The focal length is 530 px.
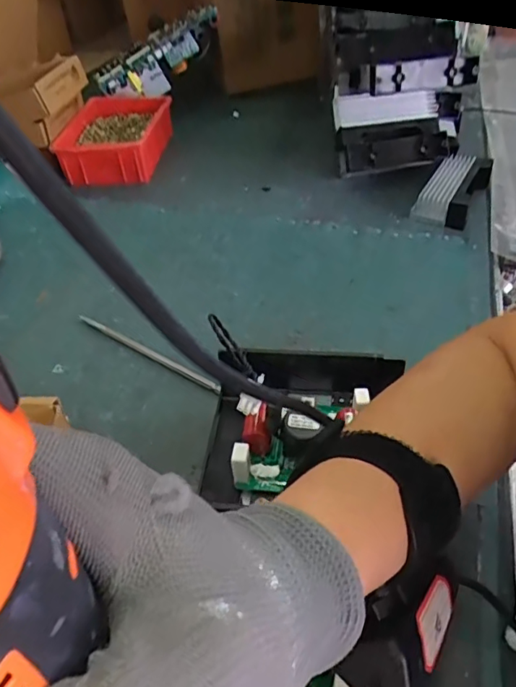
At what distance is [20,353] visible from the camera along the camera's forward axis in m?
0.51

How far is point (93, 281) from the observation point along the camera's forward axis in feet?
1.90

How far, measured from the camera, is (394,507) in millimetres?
191

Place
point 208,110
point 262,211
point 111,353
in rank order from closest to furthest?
point 111,353, point 262,211, point 208,110

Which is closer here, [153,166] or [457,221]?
[457,221]

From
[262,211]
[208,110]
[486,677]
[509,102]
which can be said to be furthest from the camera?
[208,110]

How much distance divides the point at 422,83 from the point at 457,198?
0.514 feet

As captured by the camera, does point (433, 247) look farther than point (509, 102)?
No

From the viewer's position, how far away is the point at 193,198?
2.508 ft

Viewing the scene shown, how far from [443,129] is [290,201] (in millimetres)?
226

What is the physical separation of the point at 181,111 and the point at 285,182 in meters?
0.31

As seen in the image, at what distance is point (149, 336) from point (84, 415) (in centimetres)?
10.4

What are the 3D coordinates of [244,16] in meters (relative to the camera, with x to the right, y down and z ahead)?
(-0.023, -0.574, 0.932)

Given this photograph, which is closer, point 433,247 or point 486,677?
point 486,677

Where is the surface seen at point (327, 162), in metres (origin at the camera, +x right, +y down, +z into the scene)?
(0.103, -0.268, 0.785)

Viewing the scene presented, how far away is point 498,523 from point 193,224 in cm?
49.3

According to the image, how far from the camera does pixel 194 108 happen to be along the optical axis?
963mm

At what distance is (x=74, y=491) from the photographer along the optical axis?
0.10 meters

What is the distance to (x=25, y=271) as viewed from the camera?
612 millimetres

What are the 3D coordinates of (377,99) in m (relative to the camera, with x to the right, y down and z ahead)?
(0.151, -0.309, 0.672)

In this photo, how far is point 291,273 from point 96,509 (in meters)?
0.49

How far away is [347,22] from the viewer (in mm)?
743

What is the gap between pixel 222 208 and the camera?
0.72 metres
